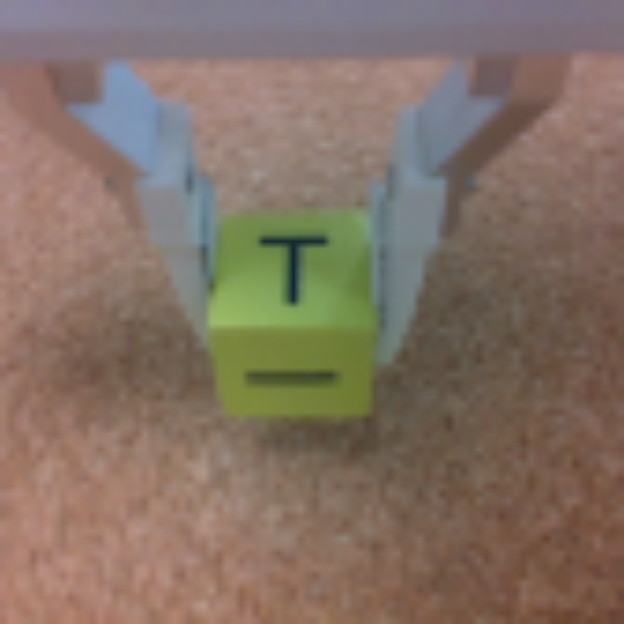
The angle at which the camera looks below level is 49 deg.
